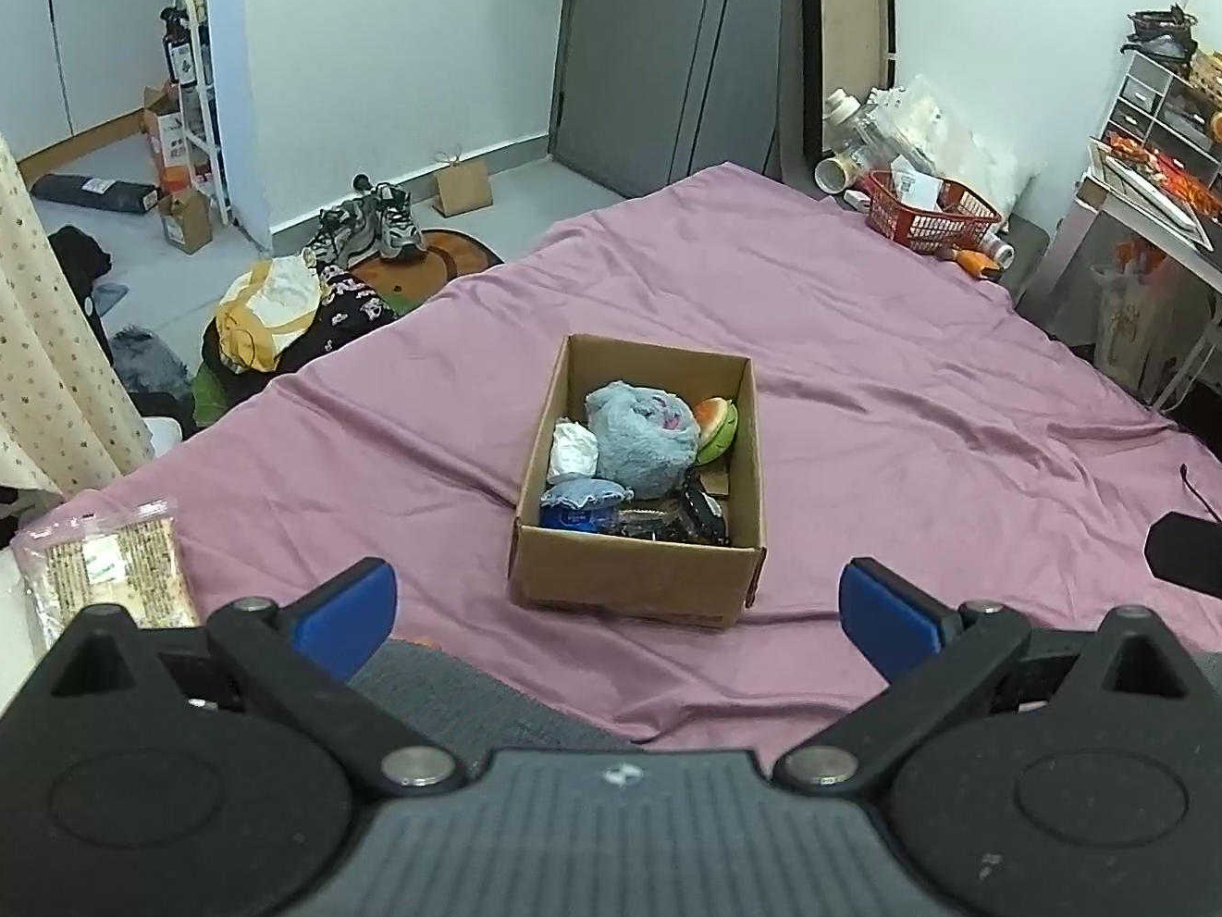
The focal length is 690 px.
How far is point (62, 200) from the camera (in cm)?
148.8
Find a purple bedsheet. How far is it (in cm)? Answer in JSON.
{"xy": [903, 411], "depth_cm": 63.6}
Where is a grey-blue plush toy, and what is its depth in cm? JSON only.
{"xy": [640, 436], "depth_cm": 49.1}
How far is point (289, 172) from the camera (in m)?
1.345
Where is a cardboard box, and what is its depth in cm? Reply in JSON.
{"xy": [640, 488], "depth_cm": 50.2}
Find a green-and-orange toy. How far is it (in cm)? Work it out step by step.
Pixel: (718, 419)
Edge pixels: (716, 397), (717, 460)
Span in the image = sqrt((717 - 716)^2 + (460 - 397)^2) = 63 px
Actual span: about 5.0 cm
Distance = focal length * actual span / span in the image = 690 * 5.0 / 63 = 54.8 cm
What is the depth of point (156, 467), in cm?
48.2
